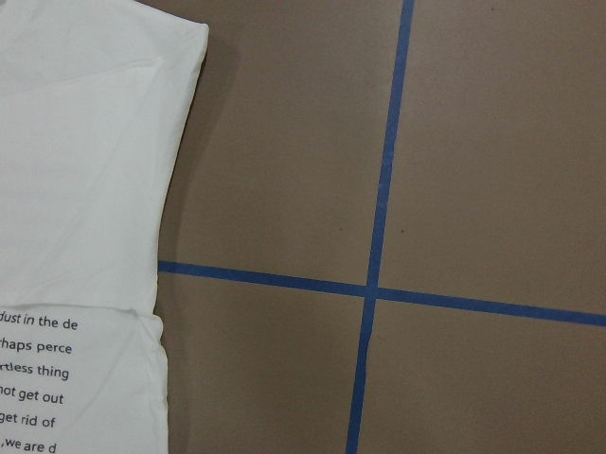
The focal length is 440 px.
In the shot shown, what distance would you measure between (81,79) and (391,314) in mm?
352

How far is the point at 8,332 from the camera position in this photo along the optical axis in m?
0.390

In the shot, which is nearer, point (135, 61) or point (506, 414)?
point (506, 414)

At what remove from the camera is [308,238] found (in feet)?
1.272

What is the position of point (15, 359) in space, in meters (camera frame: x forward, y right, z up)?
(0.389, -0.257, -0.120)

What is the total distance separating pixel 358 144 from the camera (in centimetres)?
38.9

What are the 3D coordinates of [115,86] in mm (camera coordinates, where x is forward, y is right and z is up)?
(400, -172, 127)

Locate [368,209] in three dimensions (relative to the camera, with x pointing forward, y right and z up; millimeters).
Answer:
(387, 57, 14)

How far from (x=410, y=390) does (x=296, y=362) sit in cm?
10.1

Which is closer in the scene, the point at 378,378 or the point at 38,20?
the point at 378,378

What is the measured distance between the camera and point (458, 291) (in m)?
0.381

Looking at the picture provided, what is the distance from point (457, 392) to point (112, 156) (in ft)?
1.213

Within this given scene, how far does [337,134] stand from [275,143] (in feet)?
0.185

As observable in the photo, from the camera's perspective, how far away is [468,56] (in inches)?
15.30

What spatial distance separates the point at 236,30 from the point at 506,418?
41.7 centimetres

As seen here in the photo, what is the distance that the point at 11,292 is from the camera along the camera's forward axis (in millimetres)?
391

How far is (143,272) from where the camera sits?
0.385 m

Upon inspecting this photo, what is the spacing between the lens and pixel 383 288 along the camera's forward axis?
0.384 meters

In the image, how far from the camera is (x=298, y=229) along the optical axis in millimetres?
388

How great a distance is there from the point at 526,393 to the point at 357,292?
6.64 inches

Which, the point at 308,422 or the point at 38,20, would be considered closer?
the point at 308,422
